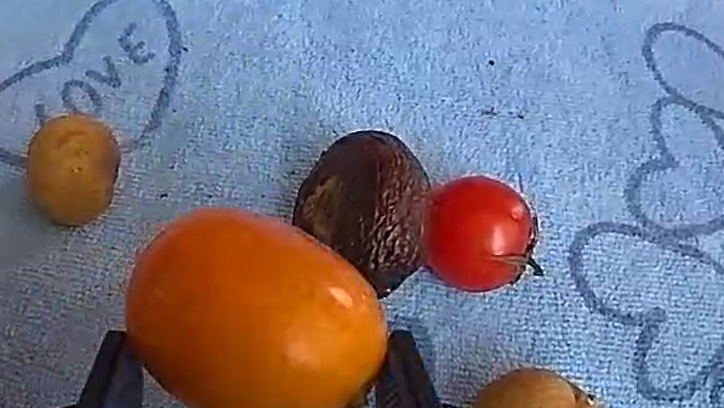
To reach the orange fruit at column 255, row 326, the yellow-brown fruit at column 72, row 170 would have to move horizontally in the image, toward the right.
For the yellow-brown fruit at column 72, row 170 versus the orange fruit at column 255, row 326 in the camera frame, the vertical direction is up.
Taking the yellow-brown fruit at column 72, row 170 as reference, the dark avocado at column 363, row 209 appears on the right side in the photo.
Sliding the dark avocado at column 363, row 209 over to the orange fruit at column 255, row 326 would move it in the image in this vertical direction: down.
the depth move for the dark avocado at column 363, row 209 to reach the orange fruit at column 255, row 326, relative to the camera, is closer
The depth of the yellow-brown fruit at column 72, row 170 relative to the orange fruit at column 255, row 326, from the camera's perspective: farther.
